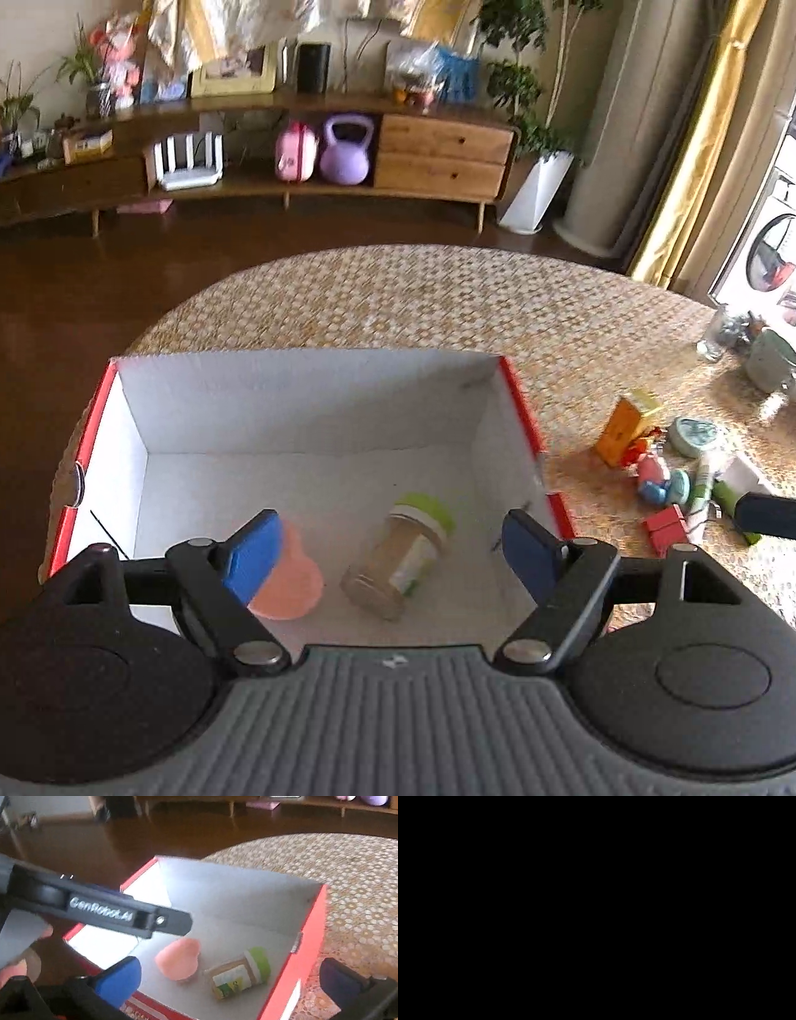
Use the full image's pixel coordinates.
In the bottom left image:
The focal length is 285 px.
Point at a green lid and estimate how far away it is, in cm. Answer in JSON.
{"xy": [260, 964], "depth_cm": 33.6}
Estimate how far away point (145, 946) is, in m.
0.45
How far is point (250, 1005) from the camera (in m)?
0.33
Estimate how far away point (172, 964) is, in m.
0.38
